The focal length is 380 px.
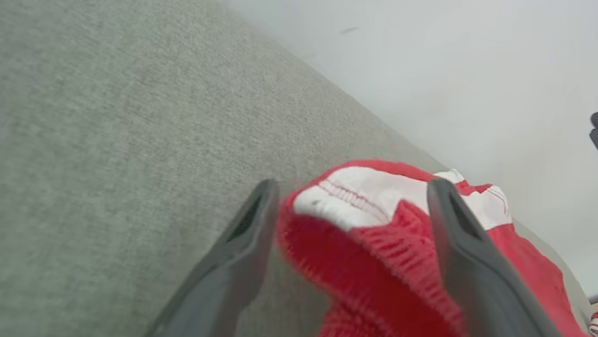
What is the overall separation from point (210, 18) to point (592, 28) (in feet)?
1.46

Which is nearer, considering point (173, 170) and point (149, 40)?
point (173, 170)

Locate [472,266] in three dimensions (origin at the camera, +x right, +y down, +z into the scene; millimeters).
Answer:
(34, 19, 71)

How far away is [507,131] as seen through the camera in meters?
0.52

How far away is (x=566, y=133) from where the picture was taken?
52.4cm

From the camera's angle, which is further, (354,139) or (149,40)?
(354,139)

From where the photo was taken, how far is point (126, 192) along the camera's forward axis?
11.0 cm

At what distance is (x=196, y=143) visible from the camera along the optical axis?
136mm

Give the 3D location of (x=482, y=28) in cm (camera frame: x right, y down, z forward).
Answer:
(20.5, -15.7, 39.3)

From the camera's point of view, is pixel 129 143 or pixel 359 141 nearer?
pixel 129 143

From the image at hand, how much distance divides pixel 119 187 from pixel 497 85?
18.66 inches

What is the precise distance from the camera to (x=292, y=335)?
0.400 ft

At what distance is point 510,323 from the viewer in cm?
6.0

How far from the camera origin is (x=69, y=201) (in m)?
0.10

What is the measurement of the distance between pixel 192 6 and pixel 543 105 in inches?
19.29

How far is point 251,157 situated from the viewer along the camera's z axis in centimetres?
15.1

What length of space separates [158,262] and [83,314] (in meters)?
0.02
